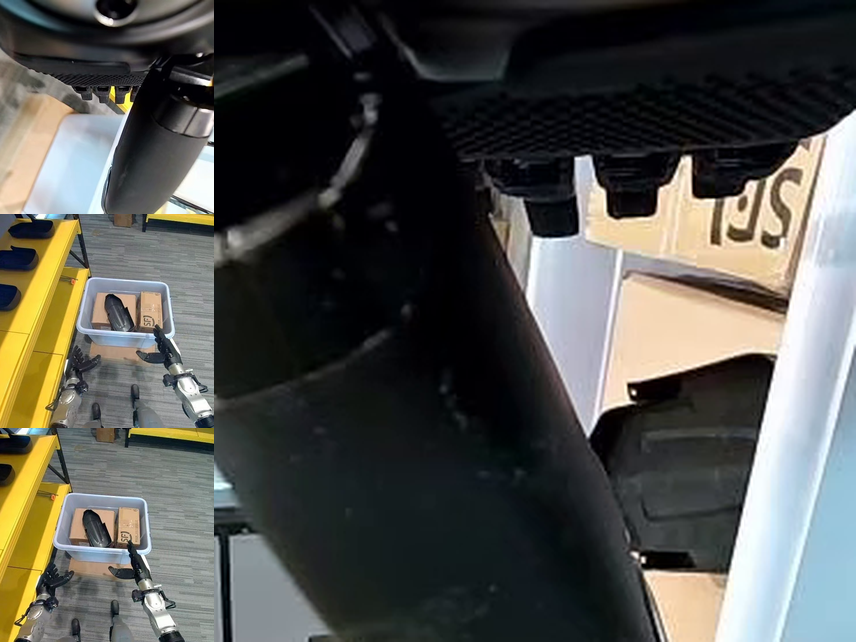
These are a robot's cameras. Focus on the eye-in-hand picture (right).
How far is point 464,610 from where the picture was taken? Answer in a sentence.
Point 464,610 lies at roughly 6.7 centimetres from the camera.
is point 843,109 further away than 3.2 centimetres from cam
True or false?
True.
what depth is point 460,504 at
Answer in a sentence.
The estimated depth of point 460,504 from the camera is 6.3 centimetres.
